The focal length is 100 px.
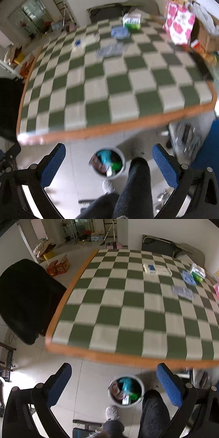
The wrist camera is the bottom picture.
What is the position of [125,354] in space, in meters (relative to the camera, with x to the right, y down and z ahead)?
(0.042, 0.070, 0.273)

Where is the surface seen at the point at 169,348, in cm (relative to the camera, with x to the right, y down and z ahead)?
(17.5, 5.6, 25.9)

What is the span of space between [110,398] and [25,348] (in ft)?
4.494

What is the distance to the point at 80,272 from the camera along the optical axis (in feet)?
1.484

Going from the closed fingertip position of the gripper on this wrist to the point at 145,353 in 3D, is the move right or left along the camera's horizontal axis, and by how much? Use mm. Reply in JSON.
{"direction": "right", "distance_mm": 94}

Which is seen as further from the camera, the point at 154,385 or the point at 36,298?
the point at 154,385

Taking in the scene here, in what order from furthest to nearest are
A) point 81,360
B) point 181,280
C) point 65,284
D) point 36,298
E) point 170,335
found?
point 65,284 > point 81,360 > point 36,298 > point 181,280 > point 170,335

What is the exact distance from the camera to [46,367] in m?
0.981

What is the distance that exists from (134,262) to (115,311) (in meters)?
0.352

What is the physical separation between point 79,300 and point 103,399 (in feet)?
2.932

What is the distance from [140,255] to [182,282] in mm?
316

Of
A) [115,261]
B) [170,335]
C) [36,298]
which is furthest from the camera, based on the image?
[36,298]

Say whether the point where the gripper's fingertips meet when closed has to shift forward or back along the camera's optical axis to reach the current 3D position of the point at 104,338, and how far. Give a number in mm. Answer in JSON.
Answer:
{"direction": "forward", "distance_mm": 163}

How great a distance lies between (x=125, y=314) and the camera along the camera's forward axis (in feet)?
1.046

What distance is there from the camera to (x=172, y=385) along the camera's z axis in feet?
0.232

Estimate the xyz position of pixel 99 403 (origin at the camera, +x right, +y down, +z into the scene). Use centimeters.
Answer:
(-10.2, 71.0, 79.2)

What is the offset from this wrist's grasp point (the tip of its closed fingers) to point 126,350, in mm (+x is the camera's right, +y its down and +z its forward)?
(42, 18, 143)

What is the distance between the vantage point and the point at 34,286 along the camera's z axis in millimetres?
607

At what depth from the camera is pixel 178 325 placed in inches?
11.26

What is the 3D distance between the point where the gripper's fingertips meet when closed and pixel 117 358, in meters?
0.157

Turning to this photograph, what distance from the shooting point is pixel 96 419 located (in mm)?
711

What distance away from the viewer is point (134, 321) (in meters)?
0.306

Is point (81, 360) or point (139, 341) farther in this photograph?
point (81, 360)

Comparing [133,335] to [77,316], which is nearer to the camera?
[133,335]

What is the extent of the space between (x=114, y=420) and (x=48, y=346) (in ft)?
2.764

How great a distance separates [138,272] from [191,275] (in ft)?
1.011

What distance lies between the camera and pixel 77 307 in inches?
13.82
